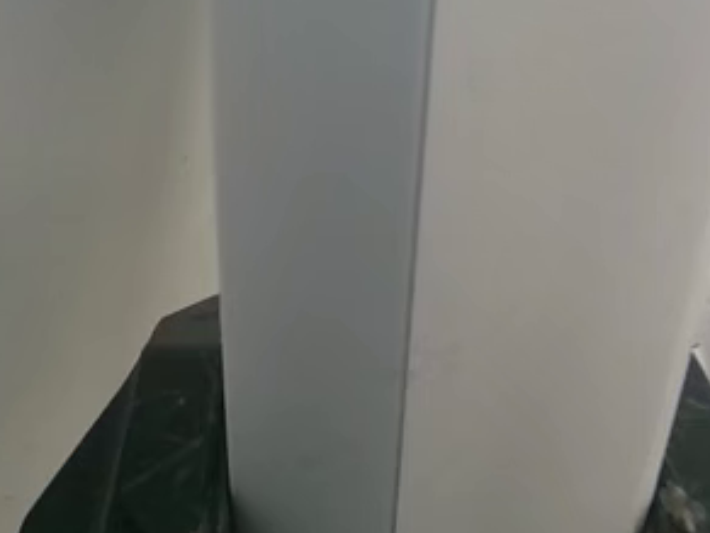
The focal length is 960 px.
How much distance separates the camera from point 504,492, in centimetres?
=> 6.0 cm
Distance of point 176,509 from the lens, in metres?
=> 0.061 m
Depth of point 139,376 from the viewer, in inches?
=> 2.9 in
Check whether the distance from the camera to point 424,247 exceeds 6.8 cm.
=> No
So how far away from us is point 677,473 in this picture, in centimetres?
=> 6.4 cm
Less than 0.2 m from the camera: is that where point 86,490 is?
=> Yes
